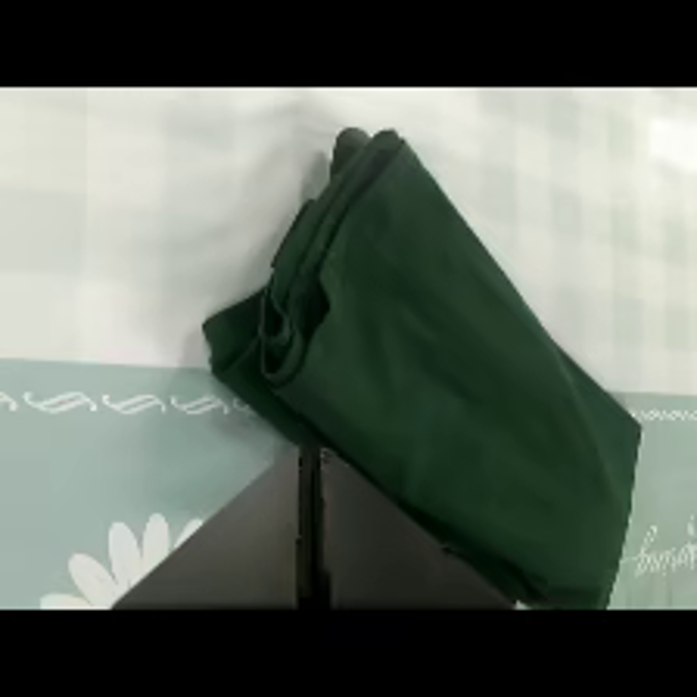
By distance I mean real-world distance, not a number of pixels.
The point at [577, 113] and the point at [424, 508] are 14.0 in apart.
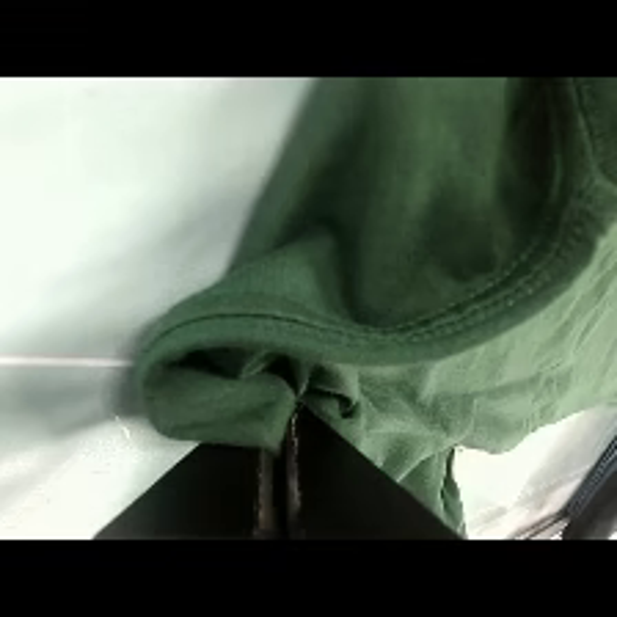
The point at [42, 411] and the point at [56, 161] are 1.9 in apart.
